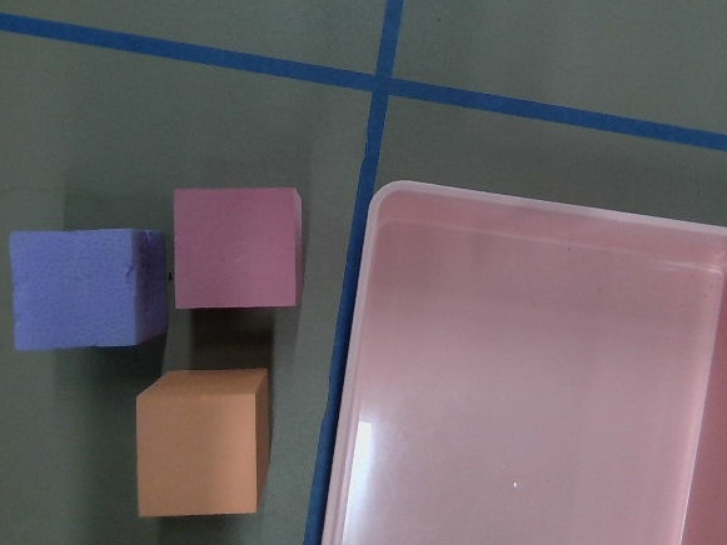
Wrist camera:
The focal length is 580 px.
- Which has the larger depth value, the spot at pixel (652, 353) or the spot at pixel (239, 424)? Answer in JSON.
- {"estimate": "spot at pixel (652, 353)"}
- Give me the range from the camera to the spot at pixel (387, 159). Give it in m. Round it. Answer in JSON.
- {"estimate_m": 0.35}
- Depth-wise, which is further back, the spot at pixel (168, 415) or the spot at pixel (110, 423)? Answer in JSON.
- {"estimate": "spot at pixel (110, 423)"}
- Compute the depth of the spot at pixel (127, 521) in camera coordinates. Give it in m. Round it. Answer in JSON.
- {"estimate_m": 0.35}
- So how far away from us is the spot at pixel (31, 171) in this picture? Give it in m. Round it. Answer in JSON.
- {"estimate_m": 0.34}
